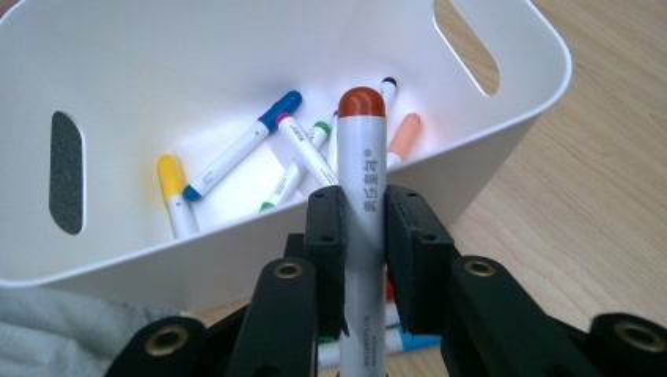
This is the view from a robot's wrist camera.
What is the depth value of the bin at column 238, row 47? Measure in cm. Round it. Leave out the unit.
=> 26
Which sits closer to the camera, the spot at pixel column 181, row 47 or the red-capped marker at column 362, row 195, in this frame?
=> red-capped marker at column 362, row 195
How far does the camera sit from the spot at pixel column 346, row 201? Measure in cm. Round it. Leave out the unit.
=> 11
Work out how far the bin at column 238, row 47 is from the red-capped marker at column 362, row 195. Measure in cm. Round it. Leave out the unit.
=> 21
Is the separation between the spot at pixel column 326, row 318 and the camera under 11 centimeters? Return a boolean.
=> true
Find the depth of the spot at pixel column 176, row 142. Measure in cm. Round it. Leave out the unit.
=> 30
